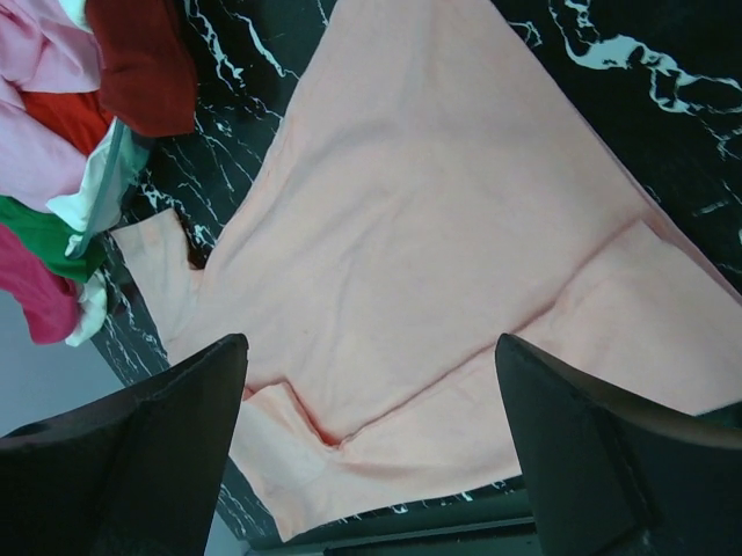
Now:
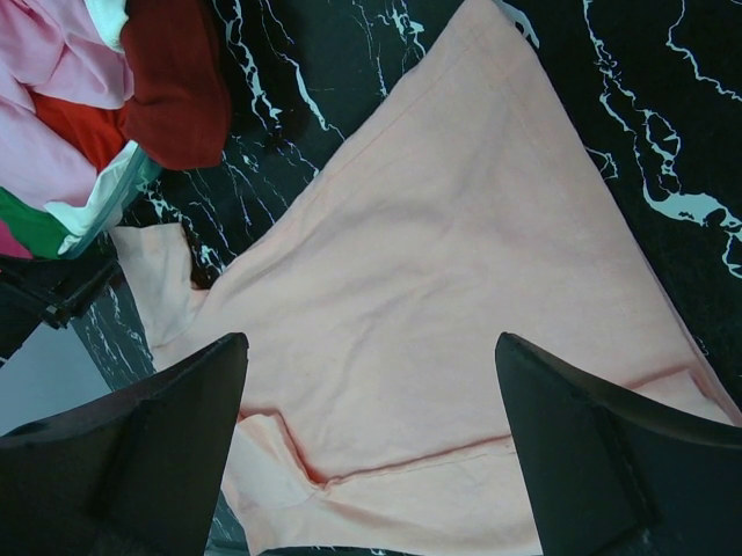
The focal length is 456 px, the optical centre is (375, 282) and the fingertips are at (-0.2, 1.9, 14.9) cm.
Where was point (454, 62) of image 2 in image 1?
out of view
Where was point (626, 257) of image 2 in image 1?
[564, 120]
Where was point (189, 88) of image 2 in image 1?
[153, 54]
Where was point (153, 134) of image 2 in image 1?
[125, 101]
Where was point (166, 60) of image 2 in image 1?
[128, 29]
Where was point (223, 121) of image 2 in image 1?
[190, 83]
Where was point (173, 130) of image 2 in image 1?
[143, 95]
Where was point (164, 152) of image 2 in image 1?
[138, 118]
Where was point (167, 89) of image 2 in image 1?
[133, 56]
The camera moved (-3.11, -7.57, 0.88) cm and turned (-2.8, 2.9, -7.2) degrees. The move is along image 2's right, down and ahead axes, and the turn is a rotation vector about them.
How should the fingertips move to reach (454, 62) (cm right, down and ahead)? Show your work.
Same point in image 1: out of view, so can't triangulate
Depth by eye ≈ 25.7 cm
Right of the camera ≈ 4.5 cm
Down from the camera ≈ -12.6 cm
From the fingertips = (right, down, depth) - fingertips = (4.5, -12.6, 25.7) - (-0.2, 1.9, 14.9) = (4.7, -14.5, 10.8) cm
Between the fingers? no
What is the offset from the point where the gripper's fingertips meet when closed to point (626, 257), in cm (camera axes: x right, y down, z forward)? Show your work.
Same point in image 1: (564, 120)
Lens distortion: small
Corrected for the turn = (564, 120) rotated by (2.8, -2.9, 7.2) degrees = (560, 122)
Parallax in y = 122 - 257 = -135 px
Pixels from centre = 122 - 282 = -160 px
Depth = (focal length × move down - pixels from centre × move ahead) / parallax = (456 × (-7.57) - (-160) × 0.88) / (-135) = (-3451.92 - (-140.8)) / (-135) = -3311.12 / (-135) = 24.5 cm
Right of the camera = (x - centre x) × depth / focal length = (626 - 375) × 24.5 / 456 = 13.5 cm
Down from the camera = (y - centre y) × depth / focal length = (257 - 282) × 24.5 / 456 = -1.3 cm
From the fingertips = (right, down, depth) - fingertips = (13.5, -1.3, 24.5) - (-0.2, 1.9, 14.9) = (13.7, -3.2, 9.6) cm
Between the fingers? no
